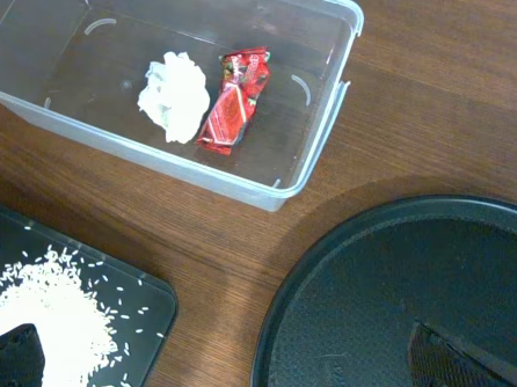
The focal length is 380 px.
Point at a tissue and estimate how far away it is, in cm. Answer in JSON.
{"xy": [174, 96], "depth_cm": 36.8}
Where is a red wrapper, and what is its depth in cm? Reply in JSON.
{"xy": [246, 71], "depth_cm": 38.4}
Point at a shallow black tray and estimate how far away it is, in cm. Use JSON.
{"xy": [457, 262], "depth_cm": 35.2}
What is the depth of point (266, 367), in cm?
33.3
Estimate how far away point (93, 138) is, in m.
0.340
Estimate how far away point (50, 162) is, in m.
0.400
